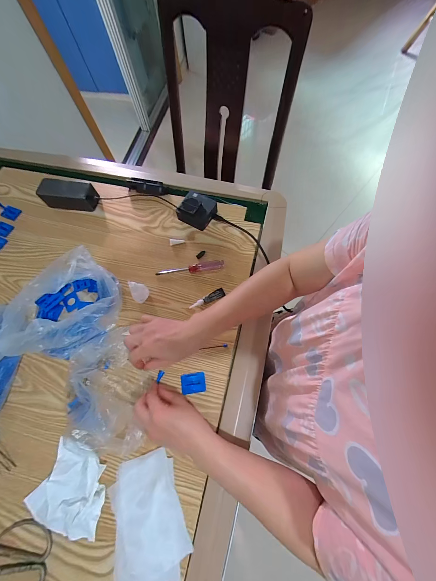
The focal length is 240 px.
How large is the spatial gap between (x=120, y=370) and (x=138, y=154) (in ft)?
6.453

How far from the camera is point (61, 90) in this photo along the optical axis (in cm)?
98.9

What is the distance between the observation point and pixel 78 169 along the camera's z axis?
663 mm

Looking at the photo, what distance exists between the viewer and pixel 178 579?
34.3 cm

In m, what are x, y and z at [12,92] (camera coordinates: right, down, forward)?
(-0.813, -0.785, 0.933)

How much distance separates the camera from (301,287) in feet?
1.332

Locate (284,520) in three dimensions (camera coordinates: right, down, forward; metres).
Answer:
(0.085, 0.296, 0.304)

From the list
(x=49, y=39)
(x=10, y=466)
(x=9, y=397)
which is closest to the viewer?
(x=10, y=466)

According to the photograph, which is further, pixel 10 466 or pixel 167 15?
pixel 167 15

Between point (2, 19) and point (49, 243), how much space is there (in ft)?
2.782

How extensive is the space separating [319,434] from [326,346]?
0.101 meters

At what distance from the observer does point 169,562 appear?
35.0 cm

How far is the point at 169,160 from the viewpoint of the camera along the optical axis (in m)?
1.693

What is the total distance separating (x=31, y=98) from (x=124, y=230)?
93.1 cm

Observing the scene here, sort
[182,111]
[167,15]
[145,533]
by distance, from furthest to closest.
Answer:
1. [182,111]
2. [167,15]
3. [145,533]

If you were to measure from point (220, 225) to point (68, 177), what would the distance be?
448mm

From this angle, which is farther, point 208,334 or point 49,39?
point 49,39

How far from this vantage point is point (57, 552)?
1.183 ft

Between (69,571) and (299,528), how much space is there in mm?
351

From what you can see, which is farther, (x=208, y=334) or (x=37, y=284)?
(x=37, y=284)

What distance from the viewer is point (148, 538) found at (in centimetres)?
35.8

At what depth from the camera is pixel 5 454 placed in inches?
16.28

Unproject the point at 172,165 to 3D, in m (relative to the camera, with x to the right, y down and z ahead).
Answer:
(-0.333, -0.918, 1.734)
